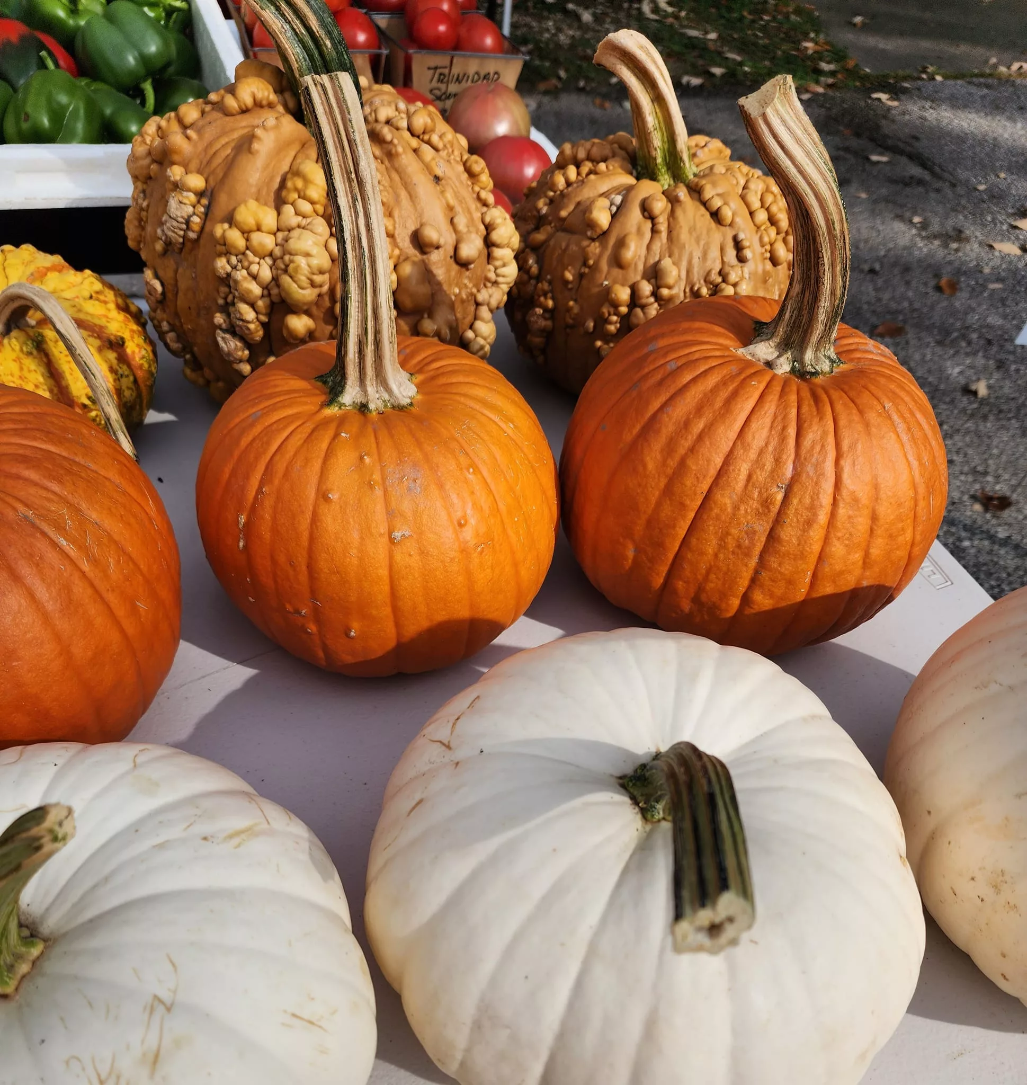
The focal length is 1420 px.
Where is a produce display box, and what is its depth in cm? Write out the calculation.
Position in the image: (444, 65)
Edge pixels: (389, 54), (517, 79)
Span in pixels = √((517 - 389)² + (79 - 54)²) = 130 px
Real span ≈ 12.6 cm
Distance from the camera = focal length × real span / span in pixels = 1420 × 12.6 / 130 = 137.6 cm
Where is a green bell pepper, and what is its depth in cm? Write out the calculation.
Position in the image: (116, 112)
Edge pixels: (83, 77), (134, 137)
Span in pixels = √((134 - 83)² + (137 - 77)²) = 79 px
Real span ≈ 6.4 cm
Distance from the camera = focal length × real span / span in pixels = 1420 × 6.4 / 79 = 115.0 cm
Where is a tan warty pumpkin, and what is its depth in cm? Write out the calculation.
Position in the image: (282, 228)
Edge pixels: (126, 221), (516, 238)
Span in pixels = √((516 - 126)² + (238 - 221)²) = 390 px
Real span ≈ 22.5 cm
Distance from the camera = focal length × real span / span in pixels = 1420 × 22.5 / 390 = 81.9 cm
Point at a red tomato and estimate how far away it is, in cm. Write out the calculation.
Position in the image: (514, 164)
Edge pixels: (491, 142), (532, 181)
Span in pixels = √((532 - 491)² + (181 - 142)²) = 57 px
Real span ≈ 4.7 cm
Distance from the camera = focal length × real span / span in pixels = 1420 × 4.7 / 57 = 117.1 cm
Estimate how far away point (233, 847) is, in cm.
61.1
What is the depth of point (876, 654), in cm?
80.1
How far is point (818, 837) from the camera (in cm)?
61.6
